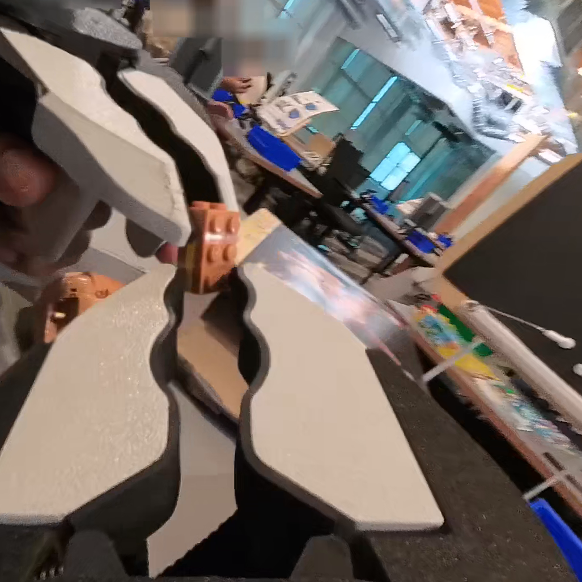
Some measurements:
What's the z-distance of the spot at (115, 32) from the camera (millimetres)? Number only.
186
Depth of the spot at (136, 338) from the viewer (millimetres)? Number only.
92
quick q: the spot at (534, 538) under 30mm from the cam? Write 1 for yes and 0 for no.
0
In the actual world, the spot at (267, 352) is how far from the spot at (209, 64) (millimetres)? Number only.
2143
